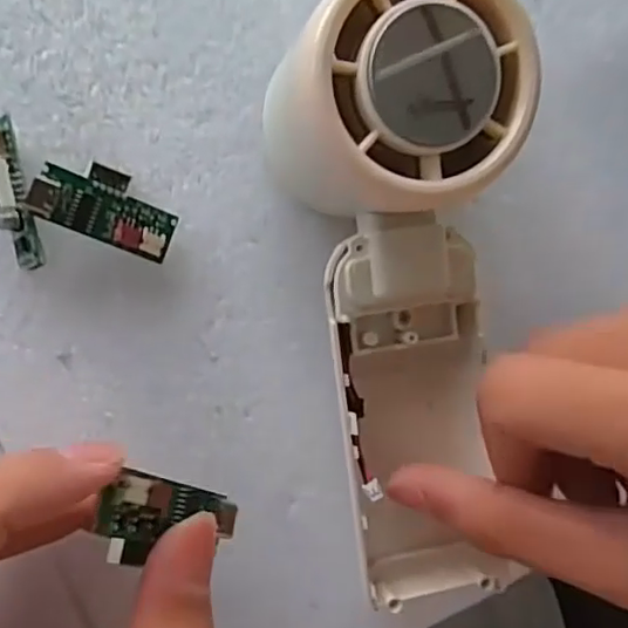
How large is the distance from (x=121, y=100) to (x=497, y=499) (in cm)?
15.0

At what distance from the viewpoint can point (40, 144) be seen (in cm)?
19.1

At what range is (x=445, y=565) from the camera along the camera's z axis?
20.2 cm

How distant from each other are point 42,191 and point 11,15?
2.24 inches

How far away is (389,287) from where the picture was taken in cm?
18.2

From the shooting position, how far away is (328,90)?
153 millimetres

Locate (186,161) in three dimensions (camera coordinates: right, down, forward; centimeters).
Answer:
(-3.7, -4.4, 20.1)

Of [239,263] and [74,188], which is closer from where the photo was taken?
[74,188]

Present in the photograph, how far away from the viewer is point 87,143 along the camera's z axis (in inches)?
7.66

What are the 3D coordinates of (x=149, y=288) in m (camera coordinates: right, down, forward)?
(-0.048, -0.007, 0.196)

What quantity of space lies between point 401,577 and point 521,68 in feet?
0.454

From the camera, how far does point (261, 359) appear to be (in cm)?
20.3

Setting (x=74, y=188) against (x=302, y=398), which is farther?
(x=302, y=398)

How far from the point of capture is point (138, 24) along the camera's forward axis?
200mm

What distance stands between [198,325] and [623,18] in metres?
0.170

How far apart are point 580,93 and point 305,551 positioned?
0.167 m

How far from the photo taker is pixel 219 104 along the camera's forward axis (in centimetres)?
20.3

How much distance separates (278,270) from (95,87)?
7.3cm

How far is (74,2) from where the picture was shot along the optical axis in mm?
196

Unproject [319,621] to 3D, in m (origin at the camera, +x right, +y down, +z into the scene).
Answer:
(0.001, 0.091, 0.201)

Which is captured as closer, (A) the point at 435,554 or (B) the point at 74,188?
(B) the point at 74,188
